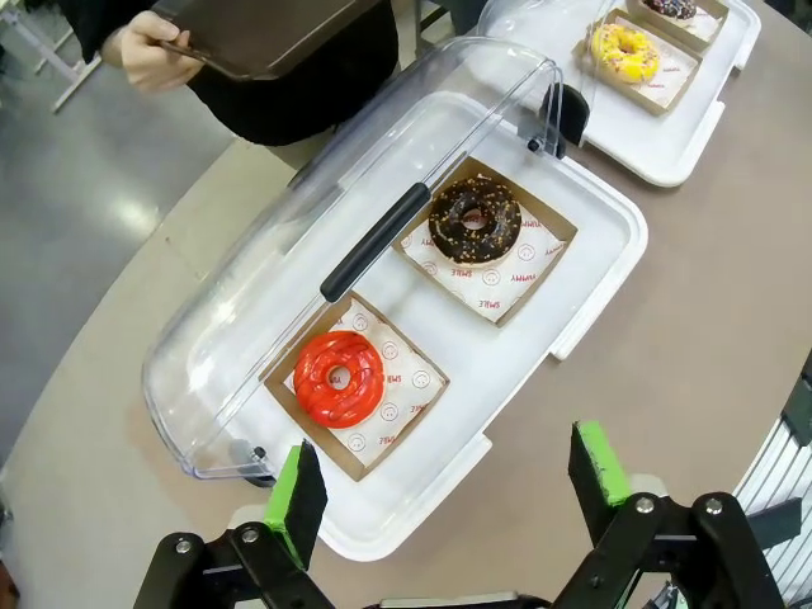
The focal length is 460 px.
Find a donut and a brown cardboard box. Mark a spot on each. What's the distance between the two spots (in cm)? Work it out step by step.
Donut: pixel (336, 409), depth ≈ 42.2 cm
Brown cardboard box: pixel (327, 443), depth ≈ 43.0 cm
Difference across the image ≈ 3.8 cm
Depth difference = 43.0 − 42.2 = 0.8 cm
Total distance = √(difference across the image² + depth difference²) = √(3.8² + 0.8²) = 3.9 cm
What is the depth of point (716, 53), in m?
0.47
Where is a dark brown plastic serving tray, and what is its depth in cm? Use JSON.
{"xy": [249, 38], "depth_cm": 33.1}
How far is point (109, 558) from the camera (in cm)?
134.4
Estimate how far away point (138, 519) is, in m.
1.36
